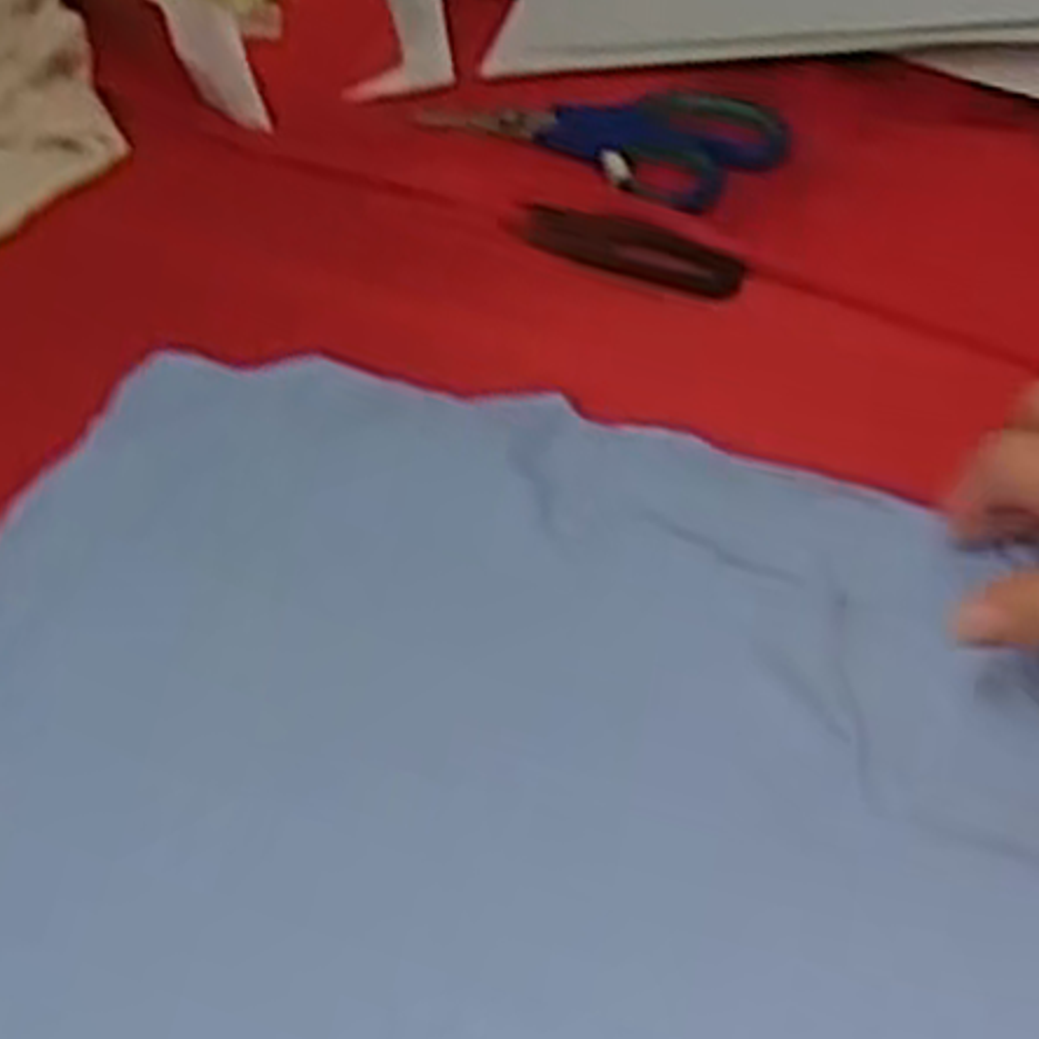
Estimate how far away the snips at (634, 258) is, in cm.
68.1
